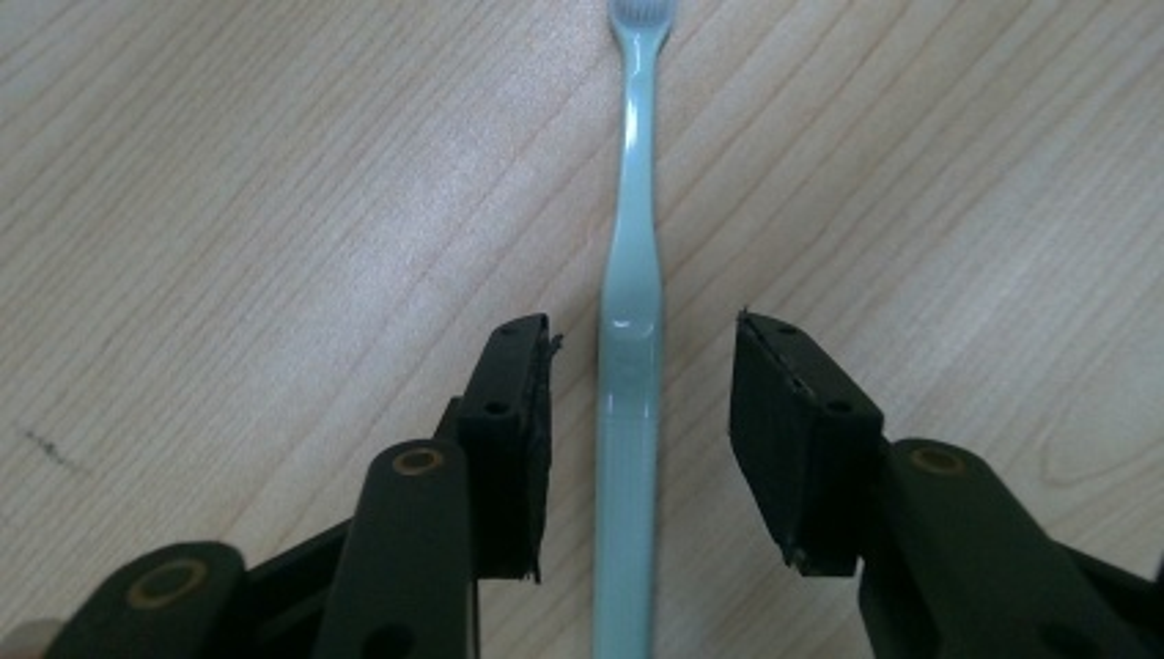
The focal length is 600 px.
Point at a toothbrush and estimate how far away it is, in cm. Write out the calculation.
Position in the image: (632, 275)
Opposite edges: (599, 328), (659, 330)
Size in pixels = √((659 − 599)² + (330 − 328)²) = 60 px
True size ≈ 1.2 cm
Depth = focal length × true size ÷ size in pixels = 600 × 1.2 ÷ 60 = 12.0 cm
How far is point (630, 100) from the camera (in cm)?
11.5
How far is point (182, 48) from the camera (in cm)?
11.6
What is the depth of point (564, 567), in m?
0.135
